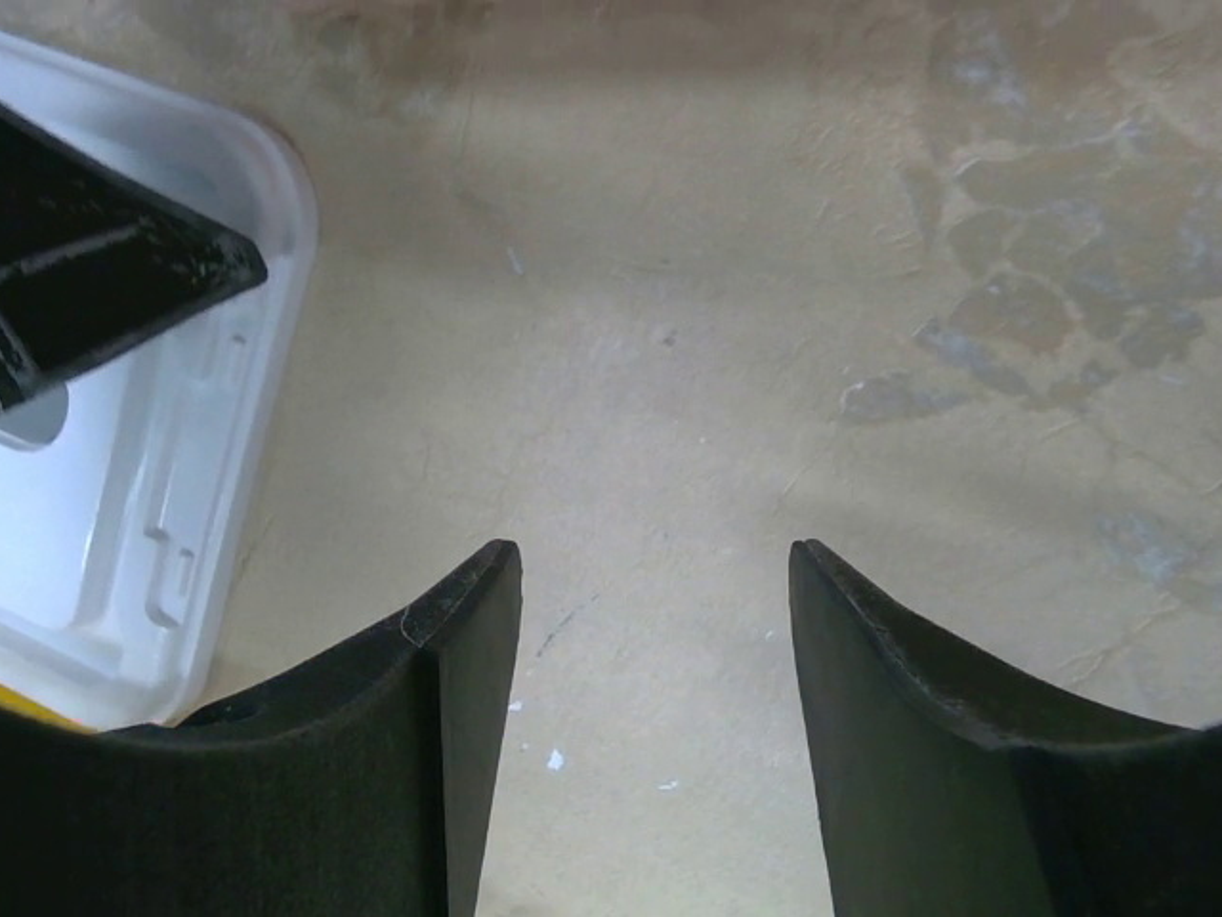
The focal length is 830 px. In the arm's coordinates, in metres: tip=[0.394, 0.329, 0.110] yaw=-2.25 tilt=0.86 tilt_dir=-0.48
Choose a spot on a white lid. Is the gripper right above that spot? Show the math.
White lid: pixel (37, 554)
Spot straight below the gripper: (729, 505)
Offset right in the picture ≈ -0.251 m
Offset up in the picture ≈ -0.023 m
Picture right, in the arm's axes = (cos(yaw), sin(yaw)) = (cos(-2.25), sin(-2.25)) = (-0.628, -0.778)
Picture up, in the arm's axes = (-sin(yaw), cos(yaw)) = (0.778, -0.628)
Move = offset right * picture right + offset up * picture up = -0.251 * (-0.628, -0.778) + (-0.023) * (0.778, -0.628) = (0.140, 0.210) m
New position = tip + move = (0.394, 0.329) + (0.140, 0.210) = (0.534, 0.539) m
Length of the move = sqrt(0.140^2 + 0.210^2) = 0.252 m
Lined up (within 0.02 m)? 0.252 >= 0.02, so no
